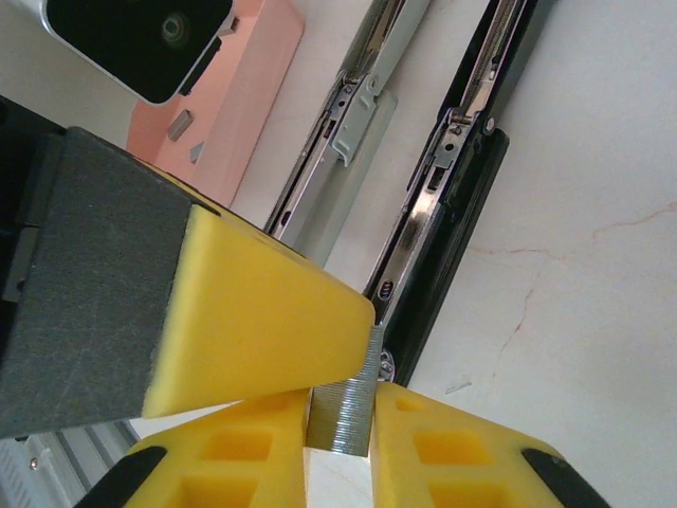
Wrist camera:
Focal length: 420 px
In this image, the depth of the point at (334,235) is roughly 24.3 centimetres.
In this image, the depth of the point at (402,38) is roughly 23.3 centimetres.
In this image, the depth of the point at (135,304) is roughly 6.8 centimetres.
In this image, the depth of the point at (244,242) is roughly 7.0 centimetres.
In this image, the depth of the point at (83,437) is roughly 33.7 centimetres.
